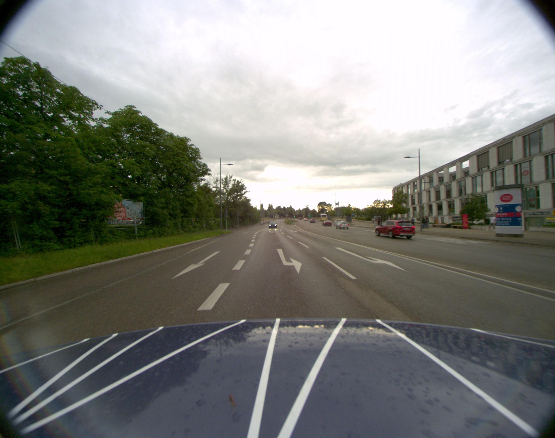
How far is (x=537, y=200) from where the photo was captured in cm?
2835

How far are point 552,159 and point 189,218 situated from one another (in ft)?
168

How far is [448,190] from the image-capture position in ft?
181

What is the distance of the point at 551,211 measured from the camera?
25510 millimetres

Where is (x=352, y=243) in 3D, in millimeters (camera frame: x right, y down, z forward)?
(5120, 1538, 13467)

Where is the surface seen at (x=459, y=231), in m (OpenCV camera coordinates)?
(20.71, 1.15, 22.30)

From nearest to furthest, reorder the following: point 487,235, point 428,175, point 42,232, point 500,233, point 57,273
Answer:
point 57,273 → point 42,232 → point 500,233 → point 487,235 → point 428,175

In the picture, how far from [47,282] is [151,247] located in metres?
5.13

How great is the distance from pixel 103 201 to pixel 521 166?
172 feet

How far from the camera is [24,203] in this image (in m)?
9.20

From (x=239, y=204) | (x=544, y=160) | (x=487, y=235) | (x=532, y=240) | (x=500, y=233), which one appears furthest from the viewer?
(x=239, y=204)

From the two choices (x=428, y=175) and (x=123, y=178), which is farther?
(x=428, y=175)

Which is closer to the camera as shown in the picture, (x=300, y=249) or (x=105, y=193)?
(x=300, y=249)

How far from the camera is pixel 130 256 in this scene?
375 inches

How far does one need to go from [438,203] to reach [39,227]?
2894 inches

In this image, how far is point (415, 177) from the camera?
204 ft

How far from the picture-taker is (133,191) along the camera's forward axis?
17094 mm

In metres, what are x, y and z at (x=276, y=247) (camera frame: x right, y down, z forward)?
(-0.11, 1.61, 11.78)

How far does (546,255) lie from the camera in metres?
9.69

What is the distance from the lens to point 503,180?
3310 cm

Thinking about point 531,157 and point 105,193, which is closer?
point 105,193

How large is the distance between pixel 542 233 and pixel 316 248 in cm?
2132

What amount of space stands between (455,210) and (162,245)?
57.3m
